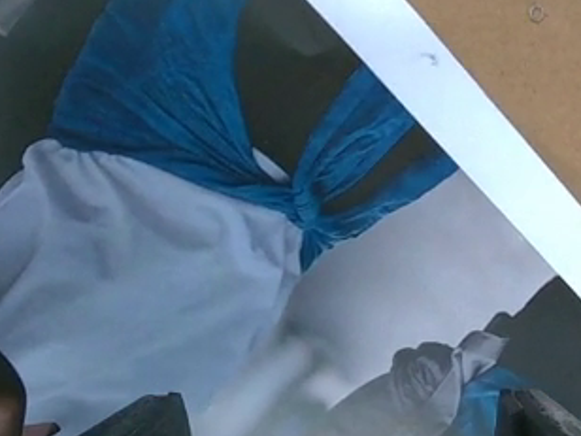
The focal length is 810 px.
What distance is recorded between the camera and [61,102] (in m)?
0.154

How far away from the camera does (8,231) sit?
0.505ft

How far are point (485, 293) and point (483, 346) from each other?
1.3 centimetres

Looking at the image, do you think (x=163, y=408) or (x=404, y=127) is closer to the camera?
(x=163, y=408)

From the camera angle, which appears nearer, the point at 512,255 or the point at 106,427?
the point at 106,427

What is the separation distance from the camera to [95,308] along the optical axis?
0.160 meters

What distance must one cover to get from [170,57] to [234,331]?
0.183ft

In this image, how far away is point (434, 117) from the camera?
0.177 m

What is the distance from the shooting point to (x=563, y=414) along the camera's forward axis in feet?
0.401

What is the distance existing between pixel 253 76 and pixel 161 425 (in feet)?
0.231

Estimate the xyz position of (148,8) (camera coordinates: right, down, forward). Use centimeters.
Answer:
(-2.6, -3.8, 15.7)

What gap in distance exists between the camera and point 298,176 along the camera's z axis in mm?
169

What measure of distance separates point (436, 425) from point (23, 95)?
0.114 meters

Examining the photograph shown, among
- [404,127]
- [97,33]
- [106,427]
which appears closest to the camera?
[106,427]

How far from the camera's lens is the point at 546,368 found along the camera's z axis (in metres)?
0.195

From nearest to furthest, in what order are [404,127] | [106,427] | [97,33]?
[106,427] < [97,33] < [404,127]

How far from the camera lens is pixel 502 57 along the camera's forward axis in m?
0.182

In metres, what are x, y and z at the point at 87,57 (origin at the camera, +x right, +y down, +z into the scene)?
(-0.036, -0.029, 0.154)

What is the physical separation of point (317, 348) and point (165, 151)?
0.053 meters

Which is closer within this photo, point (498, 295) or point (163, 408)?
point (163, 408)

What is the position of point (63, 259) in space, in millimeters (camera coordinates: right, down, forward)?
(-42, 8, 158)

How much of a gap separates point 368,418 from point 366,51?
0.081 m

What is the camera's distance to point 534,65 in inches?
7.27
